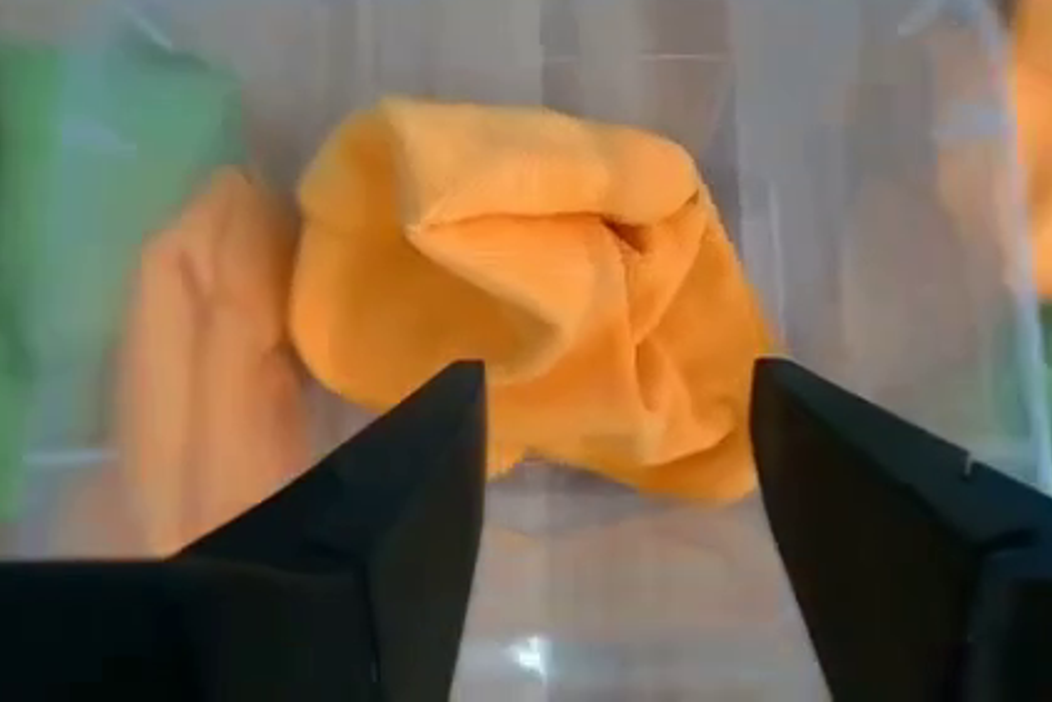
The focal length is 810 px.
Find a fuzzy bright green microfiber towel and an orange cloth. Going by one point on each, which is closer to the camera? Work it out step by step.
Fuzzy bright green microfiber towel: at (95, 140), depth ≈ 22.5 cm
Orange cloth: at (516, 245), depth ≈ 25.7 cm
Compare the depths: 22.5 < 25.7
Closer: fuzzy bright green microfiber towel
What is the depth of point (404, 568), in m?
0.066
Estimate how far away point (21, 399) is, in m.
0.284
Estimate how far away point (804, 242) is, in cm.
36.0
